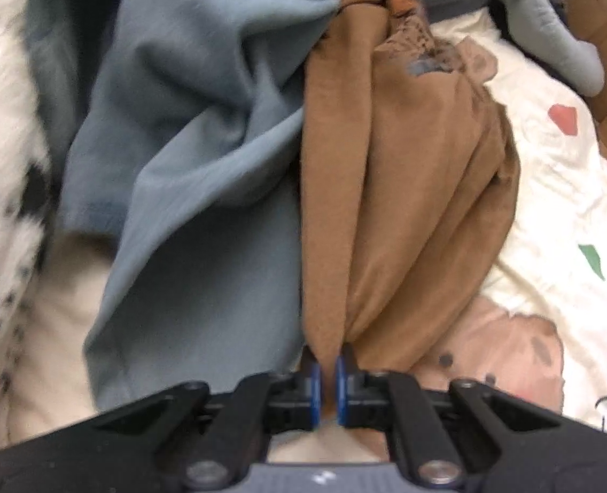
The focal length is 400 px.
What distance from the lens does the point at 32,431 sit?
0.514 feet

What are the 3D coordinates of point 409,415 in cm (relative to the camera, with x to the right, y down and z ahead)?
(2.1, 3.4, 7.3)

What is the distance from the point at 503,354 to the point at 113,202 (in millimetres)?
278

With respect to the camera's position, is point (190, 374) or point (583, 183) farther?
point (583, 183)

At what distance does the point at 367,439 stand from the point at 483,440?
15.6 centimetres

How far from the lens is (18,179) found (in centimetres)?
15.3

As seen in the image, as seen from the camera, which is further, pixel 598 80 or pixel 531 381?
pixel 598 80

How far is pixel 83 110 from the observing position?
8.16 inches

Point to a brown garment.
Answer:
(401, 184)

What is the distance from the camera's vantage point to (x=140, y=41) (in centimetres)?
18.1

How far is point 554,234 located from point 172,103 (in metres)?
0.365

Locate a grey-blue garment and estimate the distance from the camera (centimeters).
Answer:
(200, 111), 21.8 centimeters

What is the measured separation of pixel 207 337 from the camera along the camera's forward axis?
194 millimetres

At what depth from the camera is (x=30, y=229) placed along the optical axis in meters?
0.163

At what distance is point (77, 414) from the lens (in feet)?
0.558

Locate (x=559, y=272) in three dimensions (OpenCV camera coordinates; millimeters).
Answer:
(240, 24, 318)

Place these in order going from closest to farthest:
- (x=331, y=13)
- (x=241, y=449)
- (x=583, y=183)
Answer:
(x=241, y=449) → (x=331, y=13) → (x=583, y=183)

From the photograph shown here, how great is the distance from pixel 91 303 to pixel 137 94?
123 mm

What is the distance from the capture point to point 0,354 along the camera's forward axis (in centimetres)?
15.9
